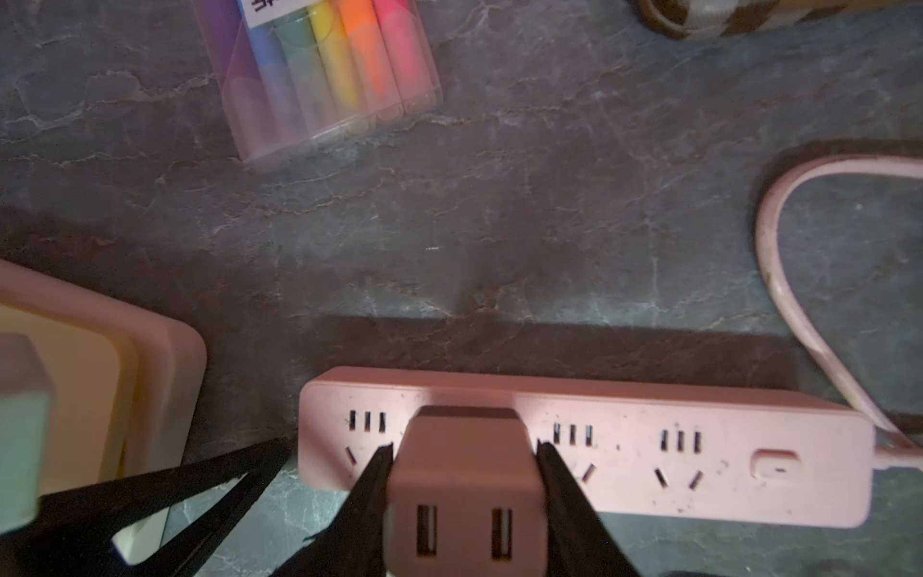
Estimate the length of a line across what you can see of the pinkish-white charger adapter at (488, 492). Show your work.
Real size ≈ 3.8 cm
Opposite edges: (386, 492), (544, 492)
Apparent size = 544 - 386 = 158 px
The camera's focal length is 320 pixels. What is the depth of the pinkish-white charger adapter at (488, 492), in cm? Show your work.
Depth = focal length * real size / apparent size = 320 * 3.8 / 158 = 7.7 cm
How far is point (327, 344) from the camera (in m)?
0.163
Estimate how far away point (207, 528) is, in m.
0.141
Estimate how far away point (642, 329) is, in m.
0.156
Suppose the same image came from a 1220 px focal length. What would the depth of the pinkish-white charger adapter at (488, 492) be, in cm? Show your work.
Depth = focal length * real size / apparent size = 1220 * 3.8 / 158 = 29.3 cm
